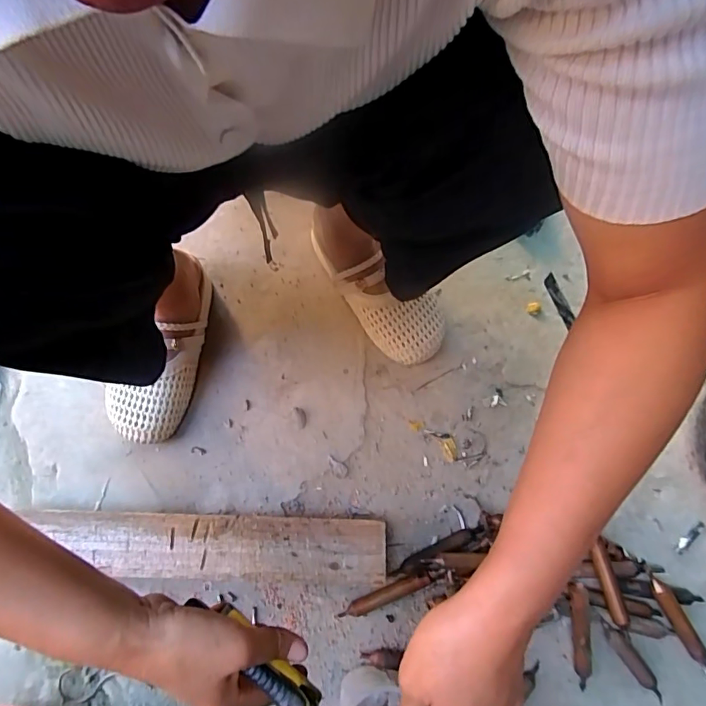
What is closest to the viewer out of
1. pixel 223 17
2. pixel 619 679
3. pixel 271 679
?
pixel 223 17

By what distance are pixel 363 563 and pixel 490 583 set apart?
0.276 m

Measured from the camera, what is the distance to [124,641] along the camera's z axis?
0.838ft

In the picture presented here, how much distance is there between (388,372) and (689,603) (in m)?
0.441

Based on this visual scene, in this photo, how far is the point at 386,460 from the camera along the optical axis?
59.4cm

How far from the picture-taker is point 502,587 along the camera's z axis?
252 millimetres

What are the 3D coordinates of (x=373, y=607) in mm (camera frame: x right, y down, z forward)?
(23, 294, 517)

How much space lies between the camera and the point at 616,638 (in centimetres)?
51.5

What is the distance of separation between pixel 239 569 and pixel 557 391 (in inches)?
15.16

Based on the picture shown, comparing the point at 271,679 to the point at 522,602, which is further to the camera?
the point at 271,679

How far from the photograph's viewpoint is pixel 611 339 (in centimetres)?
27.7

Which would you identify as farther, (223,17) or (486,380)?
(486,380)

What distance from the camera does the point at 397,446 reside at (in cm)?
60.0

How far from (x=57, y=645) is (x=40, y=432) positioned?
424 millimetres

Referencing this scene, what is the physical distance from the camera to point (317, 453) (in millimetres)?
588

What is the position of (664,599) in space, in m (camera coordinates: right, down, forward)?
(0.345, 0.277, 0.515)

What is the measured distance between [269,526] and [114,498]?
0.210 meters

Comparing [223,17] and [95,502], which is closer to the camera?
[223,17]

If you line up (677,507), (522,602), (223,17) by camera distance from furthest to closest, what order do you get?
1. (677,507)
2. (522,602)
3. (223,17)

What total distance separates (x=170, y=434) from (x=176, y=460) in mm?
34

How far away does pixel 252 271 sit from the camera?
2.203 ft

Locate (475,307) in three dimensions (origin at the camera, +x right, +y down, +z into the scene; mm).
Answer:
(167, -59, 668)

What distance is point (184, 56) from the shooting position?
18.3cm
